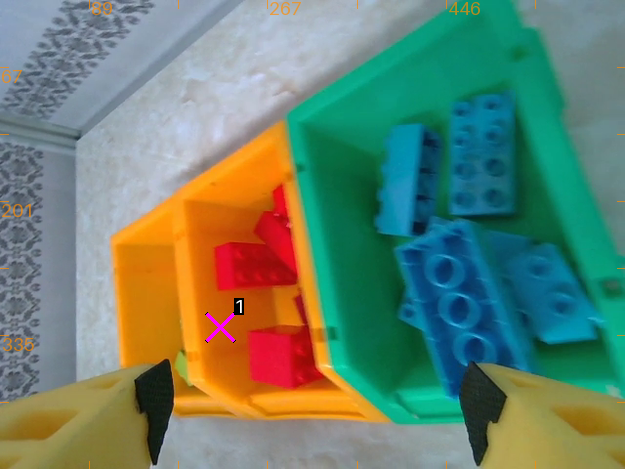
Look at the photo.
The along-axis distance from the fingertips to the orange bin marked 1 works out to 153 mm.
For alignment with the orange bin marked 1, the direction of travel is left.
